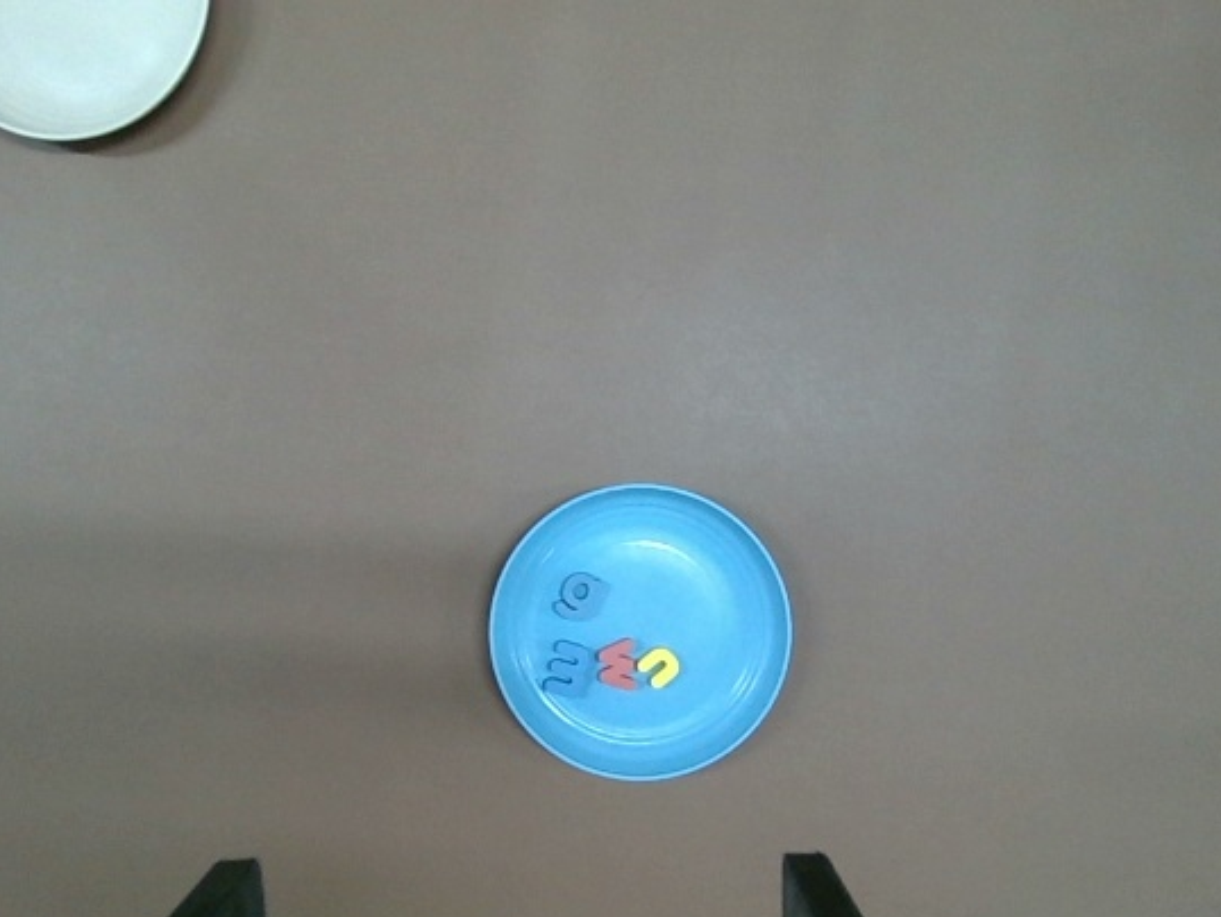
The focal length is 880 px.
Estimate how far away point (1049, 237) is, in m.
0.561
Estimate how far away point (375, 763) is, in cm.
61.0
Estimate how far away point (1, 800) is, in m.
0.621
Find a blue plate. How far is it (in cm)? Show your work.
Pixel: (641, 607)
Endpoints: (491, 632), (790, 632)
Apparent size = 790 - 491 = 299 px
True size ≈ 19.6 cm
Distance from the camera = focal length · true size / apparent size = 880 · 19.6 / 299 = 57.7 cm
